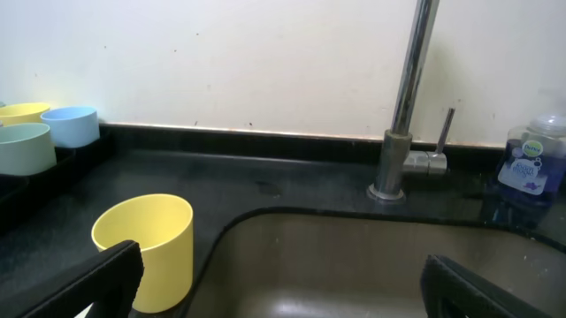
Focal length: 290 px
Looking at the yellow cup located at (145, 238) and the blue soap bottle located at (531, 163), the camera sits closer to the yellow cup.
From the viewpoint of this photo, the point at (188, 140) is 533 millimeters away.
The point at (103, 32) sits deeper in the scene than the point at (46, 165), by 65 millimeters.
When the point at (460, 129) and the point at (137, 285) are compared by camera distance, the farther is the point at (460, 129).
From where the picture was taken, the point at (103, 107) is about 532 millimeters away.
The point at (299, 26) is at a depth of 449 millimeters.
